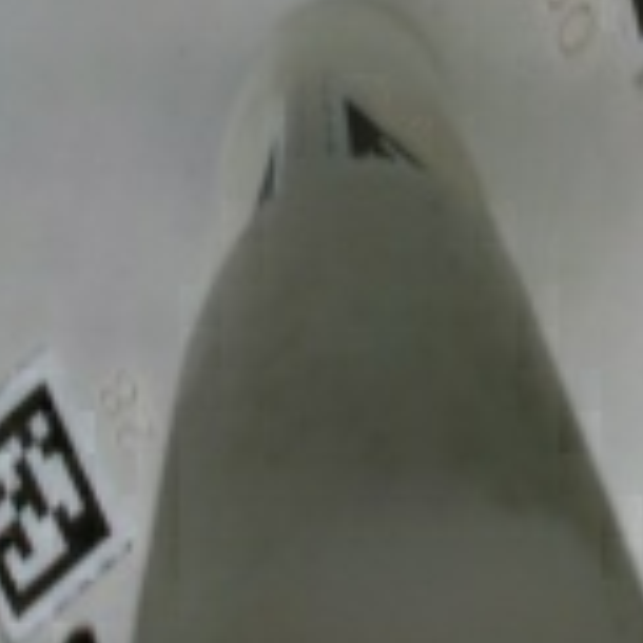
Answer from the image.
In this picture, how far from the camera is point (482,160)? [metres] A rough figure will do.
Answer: Around 0.14 metres.
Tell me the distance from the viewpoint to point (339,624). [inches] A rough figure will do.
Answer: Around 2 inches.
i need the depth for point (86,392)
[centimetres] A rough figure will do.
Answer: Around 15 centimetres.
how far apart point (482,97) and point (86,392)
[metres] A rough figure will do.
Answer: Around 0.07 metres.
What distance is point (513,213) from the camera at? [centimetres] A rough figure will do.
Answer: Around 14 centimetres.
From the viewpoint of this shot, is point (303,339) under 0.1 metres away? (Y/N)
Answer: Y.
